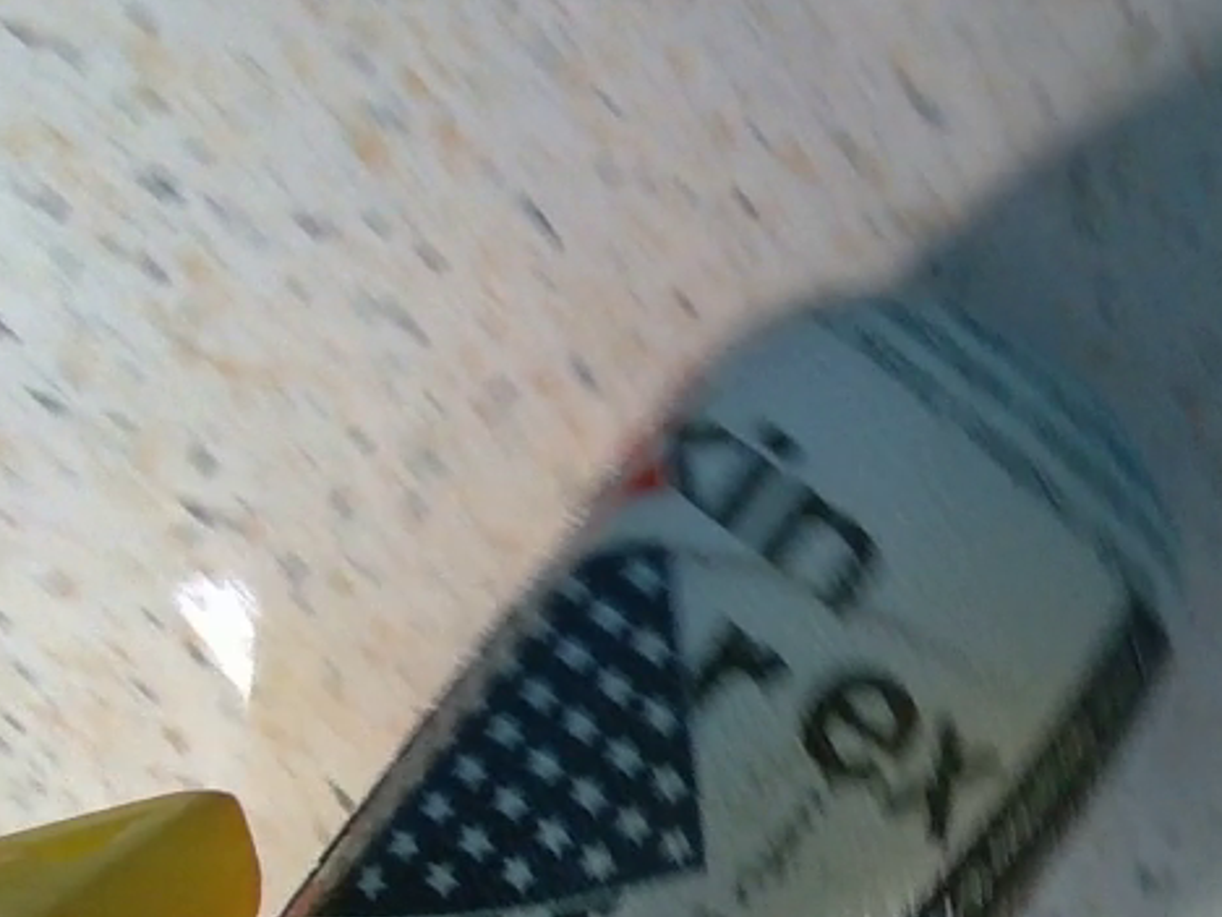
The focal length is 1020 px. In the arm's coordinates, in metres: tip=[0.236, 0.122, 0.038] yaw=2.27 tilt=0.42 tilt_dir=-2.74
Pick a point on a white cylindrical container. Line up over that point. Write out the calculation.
White cylindrical container: pixel (774, 774)
Spot straight below the gripper: (760, 858)
Gap right in the image ≈ 0.000 m
Gap up in the image ≈ 0.011 m
Image right, in the arm's axes = (cos(yaw), sin(yaw)) = (cos(2.27), sin(2.27)) = (-0.644, 0.765)
Image up, in the arm's axes = (-sin(yaw), cos(yaw)) = (-0.765, -0.644)
Move = gap right × image right + gap up × image up = 0.000 × (-0.644, 0.765) + 0.011 × (-0.765, -0.644) = (-0.008, -0.007) m
New position = tip + move = (0.236, 0.122) + (-0.008, -0.007) = (0.228, 0.115) m
Distance to move = √((-0.008)² + (-0.007)²) = 0.011 m
Already lined up (within 0.02 m)? 0.011 < 0.02, so yes
